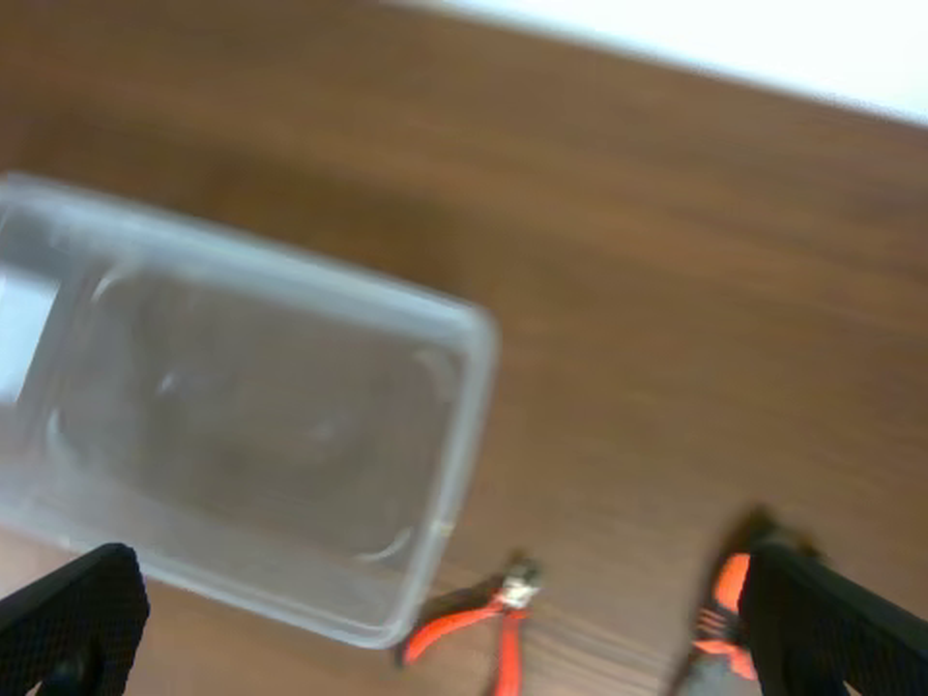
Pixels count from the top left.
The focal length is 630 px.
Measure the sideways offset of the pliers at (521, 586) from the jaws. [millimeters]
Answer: About 55 mm right, I think.
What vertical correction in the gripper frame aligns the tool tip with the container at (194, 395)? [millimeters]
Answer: It's 149 mm down in the gripper's frame.
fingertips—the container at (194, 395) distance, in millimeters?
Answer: 396 mm from the fingertips.
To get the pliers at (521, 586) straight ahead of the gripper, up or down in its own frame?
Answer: It's down in the gripper's frame.
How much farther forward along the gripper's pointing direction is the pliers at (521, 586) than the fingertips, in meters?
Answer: 0.237 m or so.
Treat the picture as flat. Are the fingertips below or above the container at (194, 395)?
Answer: In the picture, the fingertips are below the container at (194, 395).
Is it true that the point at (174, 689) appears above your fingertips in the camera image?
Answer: No.
